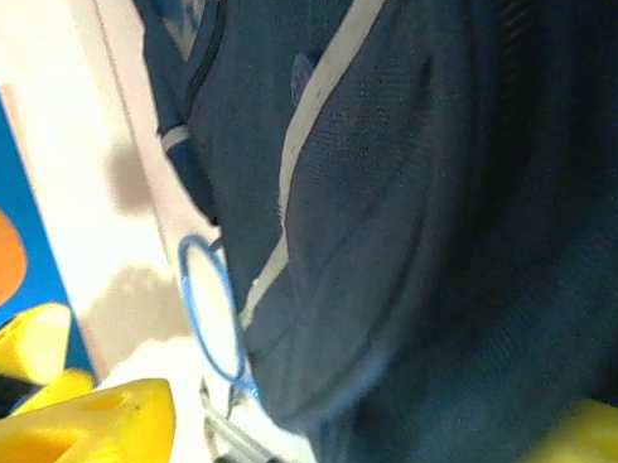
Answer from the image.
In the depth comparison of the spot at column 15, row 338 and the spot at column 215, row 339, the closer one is the spot at column 15, row 338.
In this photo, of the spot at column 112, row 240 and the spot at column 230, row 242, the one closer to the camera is the spot at column 230, row 242.
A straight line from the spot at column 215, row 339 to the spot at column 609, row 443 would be 24 in long.
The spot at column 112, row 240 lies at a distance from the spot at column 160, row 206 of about 4 in.
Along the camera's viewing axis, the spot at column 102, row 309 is 27 in out.
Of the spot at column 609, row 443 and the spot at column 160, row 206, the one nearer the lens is the spot at column 609, row 443.
